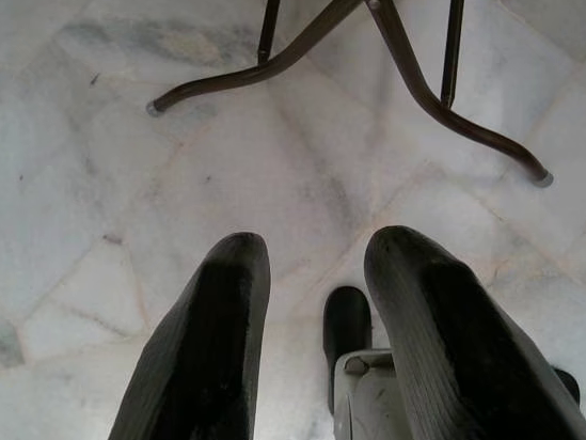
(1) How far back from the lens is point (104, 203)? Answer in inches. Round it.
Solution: Close to 28 in.
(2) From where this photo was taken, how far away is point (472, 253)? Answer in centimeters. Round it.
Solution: It's about 67 cm away.
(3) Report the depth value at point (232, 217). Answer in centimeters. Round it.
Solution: Around 70 cm.
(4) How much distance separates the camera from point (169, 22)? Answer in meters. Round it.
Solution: About 0.77 m.
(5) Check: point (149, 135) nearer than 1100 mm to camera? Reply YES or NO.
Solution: YES
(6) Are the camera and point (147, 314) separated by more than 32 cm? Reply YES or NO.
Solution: YES
